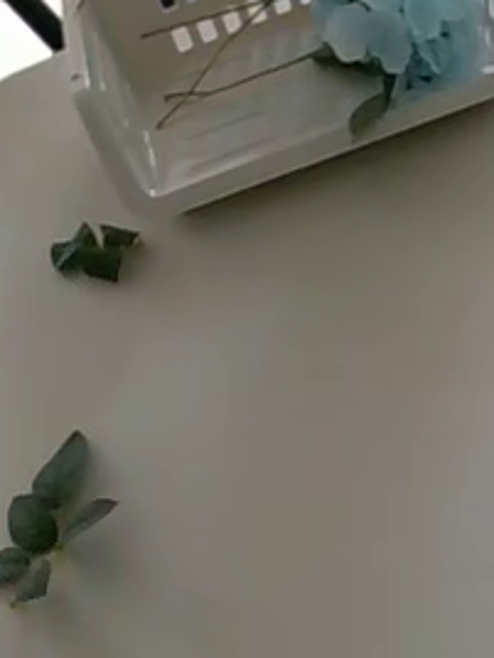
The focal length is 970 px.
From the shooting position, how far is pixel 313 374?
655mm

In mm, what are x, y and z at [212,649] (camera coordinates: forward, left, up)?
(524, 20, -178)

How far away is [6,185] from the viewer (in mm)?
959

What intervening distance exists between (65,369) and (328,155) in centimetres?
26.4

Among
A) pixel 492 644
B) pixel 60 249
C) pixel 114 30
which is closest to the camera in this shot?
pixel 492 644

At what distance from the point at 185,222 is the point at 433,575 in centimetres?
41.0

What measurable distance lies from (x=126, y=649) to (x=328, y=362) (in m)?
0.234

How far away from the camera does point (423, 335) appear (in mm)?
648

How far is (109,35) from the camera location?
97.1cm

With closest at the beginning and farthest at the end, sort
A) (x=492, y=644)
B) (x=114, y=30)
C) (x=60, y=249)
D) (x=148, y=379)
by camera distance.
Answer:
1. (x=492, y=644)
2. (x=148, y=379)
3. (x=60, y=249)
4. (x=114, y=30)

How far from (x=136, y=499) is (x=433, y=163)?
357 mm

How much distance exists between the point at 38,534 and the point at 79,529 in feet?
0.113

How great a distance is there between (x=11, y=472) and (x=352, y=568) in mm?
266

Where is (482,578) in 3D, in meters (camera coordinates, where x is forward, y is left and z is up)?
(0.501, -0.127, -0.134)

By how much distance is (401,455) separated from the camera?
580 mm

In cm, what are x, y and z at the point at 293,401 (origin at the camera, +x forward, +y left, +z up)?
(64.1, -3.1, -4.8)

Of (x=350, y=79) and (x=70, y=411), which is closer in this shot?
(x=70, y=411)

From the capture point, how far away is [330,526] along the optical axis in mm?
558

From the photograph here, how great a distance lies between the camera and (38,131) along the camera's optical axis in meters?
1.014

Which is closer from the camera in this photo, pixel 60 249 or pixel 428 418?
pixel 428 418

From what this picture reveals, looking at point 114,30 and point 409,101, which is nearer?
point 409,101

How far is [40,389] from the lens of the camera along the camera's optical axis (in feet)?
2.403

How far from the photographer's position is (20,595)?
1.929 feet
